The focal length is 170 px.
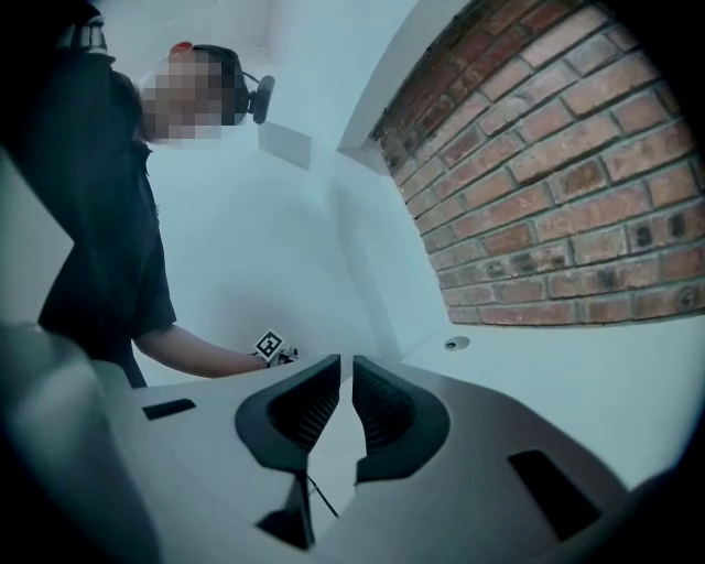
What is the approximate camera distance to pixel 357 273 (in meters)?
0.517

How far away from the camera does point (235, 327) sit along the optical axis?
1.389 feet

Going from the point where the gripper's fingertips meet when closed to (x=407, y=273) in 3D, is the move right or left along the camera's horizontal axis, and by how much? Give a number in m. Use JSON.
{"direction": "right", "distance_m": 0.170}

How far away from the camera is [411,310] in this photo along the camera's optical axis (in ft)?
1.502

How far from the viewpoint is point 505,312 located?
311 mm

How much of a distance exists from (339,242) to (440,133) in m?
0.430

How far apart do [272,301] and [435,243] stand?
51.3cm

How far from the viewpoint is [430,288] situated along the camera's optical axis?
1.575 feet

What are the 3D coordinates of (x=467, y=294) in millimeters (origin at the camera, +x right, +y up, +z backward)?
(317, -47, -398)

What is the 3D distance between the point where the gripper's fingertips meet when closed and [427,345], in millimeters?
412

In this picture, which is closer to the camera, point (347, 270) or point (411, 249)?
point (411, 249)

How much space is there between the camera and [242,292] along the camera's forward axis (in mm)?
449

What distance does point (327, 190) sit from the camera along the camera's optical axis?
500 millimetres

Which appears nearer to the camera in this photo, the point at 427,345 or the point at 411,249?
the point at 427,345

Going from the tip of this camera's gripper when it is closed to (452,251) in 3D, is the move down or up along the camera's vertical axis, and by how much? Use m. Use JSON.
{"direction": "up", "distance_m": 0.122}

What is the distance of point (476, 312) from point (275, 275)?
0.592 metres

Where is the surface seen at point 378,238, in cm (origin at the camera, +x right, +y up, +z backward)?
(7.8, 11.1, -46.1)

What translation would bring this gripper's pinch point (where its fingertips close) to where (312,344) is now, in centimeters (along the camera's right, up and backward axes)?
(-11.4, -15.7, -38.8)

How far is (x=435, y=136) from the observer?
0.315m

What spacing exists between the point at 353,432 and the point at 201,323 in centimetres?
49.4

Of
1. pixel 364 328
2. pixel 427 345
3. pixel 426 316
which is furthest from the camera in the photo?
pixel 364 328

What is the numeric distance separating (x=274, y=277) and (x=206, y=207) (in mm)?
353

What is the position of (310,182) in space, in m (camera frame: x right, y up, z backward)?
(-0.157, 0.366, -0.581)

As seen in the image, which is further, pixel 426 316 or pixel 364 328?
pixel 364 328

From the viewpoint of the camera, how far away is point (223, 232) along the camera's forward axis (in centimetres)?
45.1

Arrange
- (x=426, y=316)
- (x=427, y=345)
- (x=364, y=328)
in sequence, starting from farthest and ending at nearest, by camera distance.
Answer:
(x=364, y=328)
(x=426, y=316)
(x=427, y=345)

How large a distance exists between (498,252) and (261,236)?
25.71 inches
